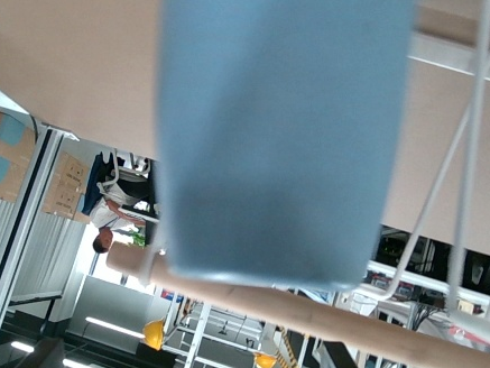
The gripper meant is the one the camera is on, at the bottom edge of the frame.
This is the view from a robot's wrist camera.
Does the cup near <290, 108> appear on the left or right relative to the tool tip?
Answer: It's right for the cup near <290, 108>.
